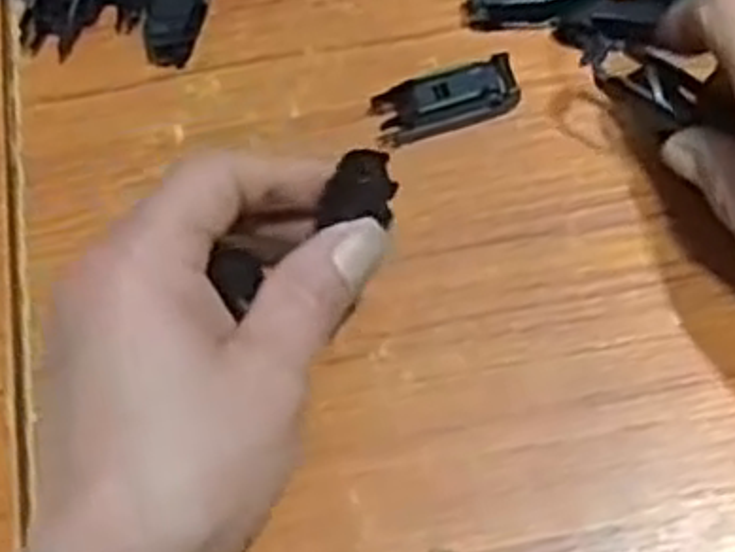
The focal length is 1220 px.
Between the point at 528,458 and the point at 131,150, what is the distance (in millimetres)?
169

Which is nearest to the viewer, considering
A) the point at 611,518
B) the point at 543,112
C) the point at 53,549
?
the point at 53,549

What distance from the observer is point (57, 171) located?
1.371 feet

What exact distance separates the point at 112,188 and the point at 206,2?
77 millimetres

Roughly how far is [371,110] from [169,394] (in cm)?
14.4

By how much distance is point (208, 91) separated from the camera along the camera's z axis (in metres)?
0.425

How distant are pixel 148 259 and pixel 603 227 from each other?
156 mm

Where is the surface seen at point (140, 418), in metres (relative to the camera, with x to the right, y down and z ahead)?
(-0.055, 0.034, 0.304)

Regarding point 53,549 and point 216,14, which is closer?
point 53,549

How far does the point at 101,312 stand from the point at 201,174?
0.156 ft

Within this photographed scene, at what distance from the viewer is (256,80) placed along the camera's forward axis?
1.399ft

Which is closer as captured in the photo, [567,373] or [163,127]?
[567,373]

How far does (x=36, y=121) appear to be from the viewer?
0.424 m

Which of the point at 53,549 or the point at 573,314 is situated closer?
the point at 53,549

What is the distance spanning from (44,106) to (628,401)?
0.725 ft

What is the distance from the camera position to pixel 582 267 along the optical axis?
1.292ft

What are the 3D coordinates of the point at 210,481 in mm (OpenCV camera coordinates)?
(-38, 50, 307)

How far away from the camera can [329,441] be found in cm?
38.2

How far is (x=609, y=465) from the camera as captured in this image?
14.60 inches

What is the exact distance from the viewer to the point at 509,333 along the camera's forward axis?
0.389 m

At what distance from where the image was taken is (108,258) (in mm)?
315

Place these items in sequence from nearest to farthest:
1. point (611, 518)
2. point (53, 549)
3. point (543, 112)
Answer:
point (53, 549) < point (611, 518) < point (543, 112)

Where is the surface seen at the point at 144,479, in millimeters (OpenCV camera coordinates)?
(-53, 49, 301)
